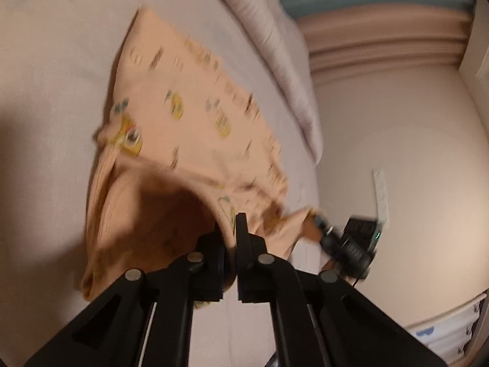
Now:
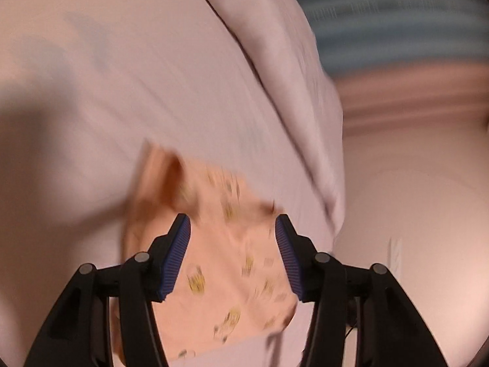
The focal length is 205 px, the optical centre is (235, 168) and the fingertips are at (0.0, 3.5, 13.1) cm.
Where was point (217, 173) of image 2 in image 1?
[196, 44]
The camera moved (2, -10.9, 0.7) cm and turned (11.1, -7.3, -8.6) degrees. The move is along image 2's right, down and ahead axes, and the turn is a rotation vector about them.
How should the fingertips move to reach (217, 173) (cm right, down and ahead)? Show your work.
In image 1: (196, 44)
Lens distortion: too large to triangulate
Estimated depth ≈ 22.7 cm
Right of the camera = (x - centre x) · depth / focal length = (217 - 235) · 22.7 / 205 = -2.0 cm
Down from the camera = (y - centre y) · depth / focal length = (173 - 168) · 22.7 / 205 = 0.6 cm
Offset = (right, down, depth) - fingertips = (-2.0, 0.6, 22.7) - (0.0, 3.5, 13.1) = (-2.0, -2.9, 9.6) cm
Between the fingers? no
